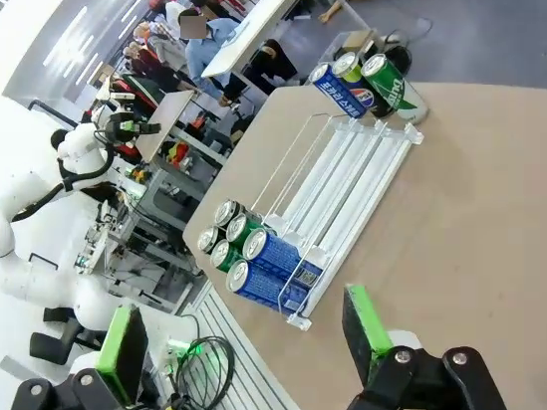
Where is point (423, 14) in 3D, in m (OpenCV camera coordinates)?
(1.135, -1.434, 2.302)

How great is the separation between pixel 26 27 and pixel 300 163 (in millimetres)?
4502

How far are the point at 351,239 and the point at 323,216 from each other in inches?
3.86

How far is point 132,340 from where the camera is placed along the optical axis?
0.379 feet

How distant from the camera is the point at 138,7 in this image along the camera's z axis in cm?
426.2

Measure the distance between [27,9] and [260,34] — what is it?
353.8cm

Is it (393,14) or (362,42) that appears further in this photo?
(393,14)

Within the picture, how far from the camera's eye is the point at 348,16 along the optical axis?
10.688 ft

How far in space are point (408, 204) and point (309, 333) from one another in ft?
0.842

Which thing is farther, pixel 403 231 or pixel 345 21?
pixel 345 21

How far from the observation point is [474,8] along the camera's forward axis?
189.0 centimetres

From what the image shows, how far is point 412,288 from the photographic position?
1.497 ft

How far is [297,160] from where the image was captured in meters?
0.845

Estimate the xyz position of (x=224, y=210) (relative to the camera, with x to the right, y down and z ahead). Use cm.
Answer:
(-8.9, 1.0, 65.8)

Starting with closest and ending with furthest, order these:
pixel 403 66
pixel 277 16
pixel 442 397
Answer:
pixel 442 397
pixel 277 16
pixel 403 66

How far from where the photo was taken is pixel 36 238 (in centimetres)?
259.9

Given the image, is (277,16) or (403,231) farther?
(277,16)

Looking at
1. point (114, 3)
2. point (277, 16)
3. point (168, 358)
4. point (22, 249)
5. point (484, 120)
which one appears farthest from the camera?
point (114, 3)

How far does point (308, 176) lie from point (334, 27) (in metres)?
3.188

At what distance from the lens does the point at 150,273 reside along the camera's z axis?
11.565 feet

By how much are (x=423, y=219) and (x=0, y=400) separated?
11.548 ft

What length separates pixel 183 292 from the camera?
2.960 meters

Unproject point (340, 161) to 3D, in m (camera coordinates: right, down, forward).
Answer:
(0.132, -0.085, 0.703)
